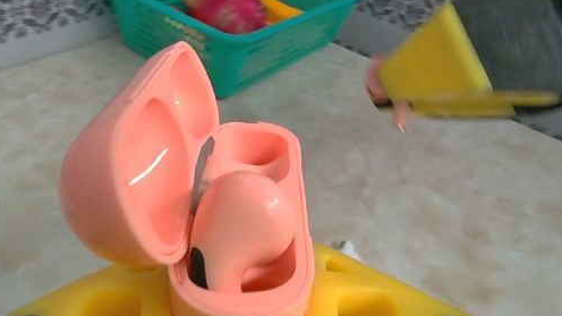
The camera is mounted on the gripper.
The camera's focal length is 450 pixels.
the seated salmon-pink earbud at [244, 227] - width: 14 mm.
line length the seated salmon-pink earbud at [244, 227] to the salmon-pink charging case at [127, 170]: 18 mm.
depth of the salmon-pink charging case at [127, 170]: 59 mm.
